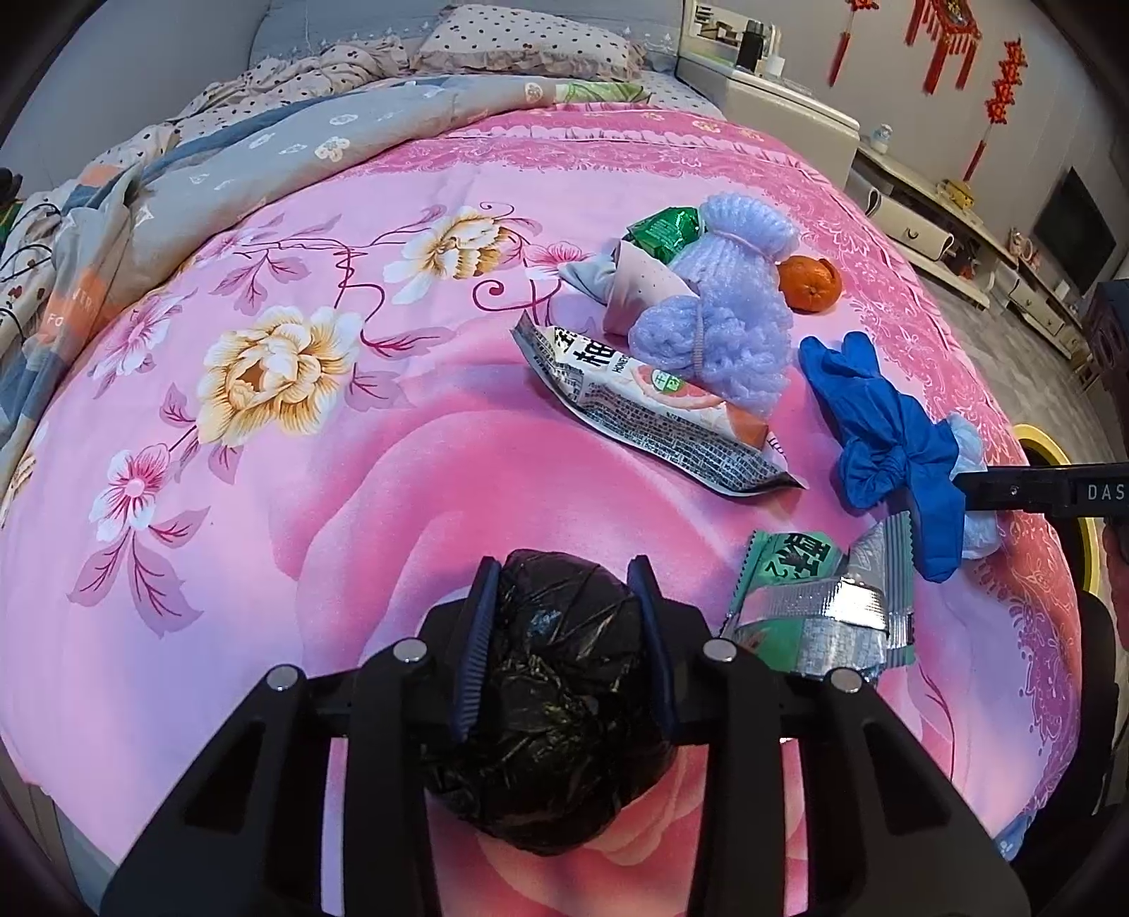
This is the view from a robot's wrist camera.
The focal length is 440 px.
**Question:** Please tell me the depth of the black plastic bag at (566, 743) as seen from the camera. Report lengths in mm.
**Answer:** ~74 millimeters

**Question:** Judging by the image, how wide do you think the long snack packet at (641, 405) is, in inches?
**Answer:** ~1.3 inches

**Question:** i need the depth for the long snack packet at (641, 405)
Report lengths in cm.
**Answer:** ~16.0 centimeters

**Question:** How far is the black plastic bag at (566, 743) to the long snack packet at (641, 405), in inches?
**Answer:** ~4.7 inches

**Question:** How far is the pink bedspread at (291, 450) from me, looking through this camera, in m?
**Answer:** ~0.163 meters

